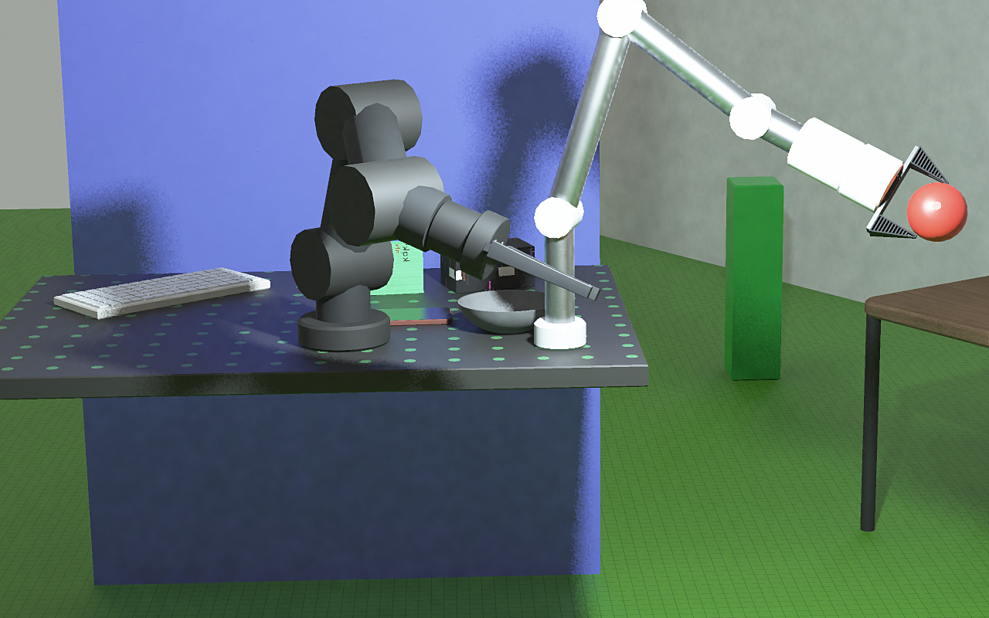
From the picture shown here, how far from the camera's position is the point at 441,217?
7.709ft

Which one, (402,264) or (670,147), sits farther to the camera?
(670,147)

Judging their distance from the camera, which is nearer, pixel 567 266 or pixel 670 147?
pixel 567 266

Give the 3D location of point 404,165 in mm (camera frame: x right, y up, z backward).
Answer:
(-107, 171, -2382)

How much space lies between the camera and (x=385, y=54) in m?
3.460

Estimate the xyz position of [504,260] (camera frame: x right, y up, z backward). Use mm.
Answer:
(11, 56, -2311)

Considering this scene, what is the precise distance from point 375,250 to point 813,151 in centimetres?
60.1

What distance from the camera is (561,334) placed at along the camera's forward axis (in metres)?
2.669

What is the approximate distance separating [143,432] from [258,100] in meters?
0.641

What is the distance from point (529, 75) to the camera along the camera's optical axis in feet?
11.399

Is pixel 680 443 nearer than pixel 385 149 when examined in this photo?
No

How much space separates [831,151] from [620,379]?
401 millimetres

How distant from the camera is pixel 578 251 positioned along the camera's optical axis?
3548mm

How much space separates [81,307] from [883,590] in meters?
1.548

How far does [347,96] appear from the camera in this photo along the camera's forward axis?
2561mm

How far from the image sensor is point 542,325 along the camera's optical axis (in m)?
2.679

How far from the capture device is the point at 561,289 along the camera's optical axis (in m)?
2.670
